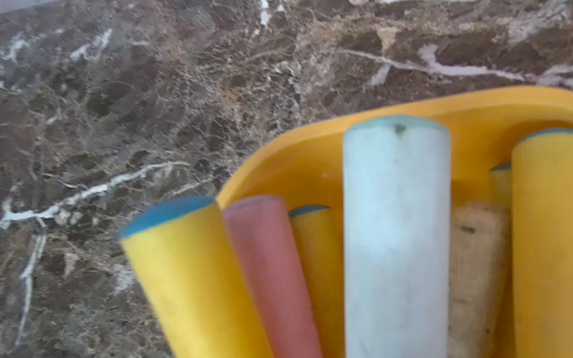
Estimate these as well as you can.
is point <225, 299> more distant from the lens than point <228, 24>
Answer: No.
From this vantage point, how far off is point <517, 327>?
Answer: About 97 mm.
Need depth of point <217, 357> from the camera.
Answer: About 106 mm.
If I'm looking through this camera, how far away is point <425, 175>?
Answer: About 75 mm.
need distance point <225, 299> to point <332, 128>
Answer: About 67 mm.
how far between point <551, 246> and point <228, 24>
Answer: About 255 mm.
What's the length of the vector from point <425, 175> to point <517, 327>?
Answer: About 60 mm.
